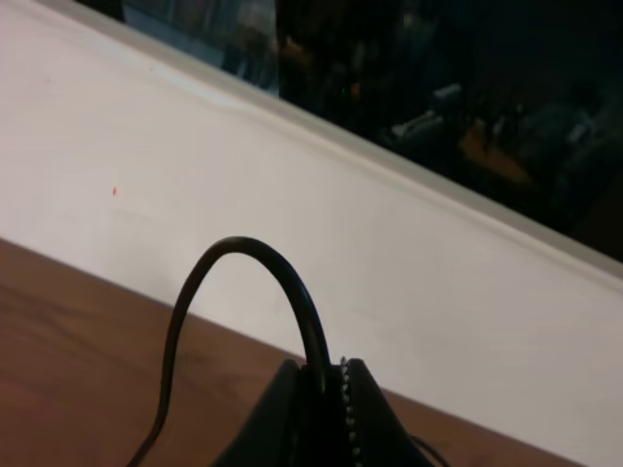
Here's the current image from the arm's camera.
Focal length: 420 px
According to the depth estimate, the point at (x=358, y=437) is 6.3 cm from the camera.
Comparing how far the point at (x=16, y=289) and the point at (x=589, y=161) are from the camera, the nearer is the point at (x=16, y=289).
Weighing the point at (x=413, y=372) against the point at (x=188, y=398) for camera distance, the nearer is the point at (x=188, y=398).
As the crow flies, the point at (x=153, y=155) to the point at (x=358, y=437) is 57.9 cm.
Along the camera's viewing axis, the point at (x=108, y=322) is 63.4 cm out.
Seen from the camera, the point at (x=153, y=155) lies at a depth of 57.9 cm.
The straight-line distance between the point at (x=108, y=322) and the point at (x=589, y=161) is 83.3 cm.
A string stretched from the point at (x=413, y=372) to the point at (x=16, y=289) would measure 63.4 cm.
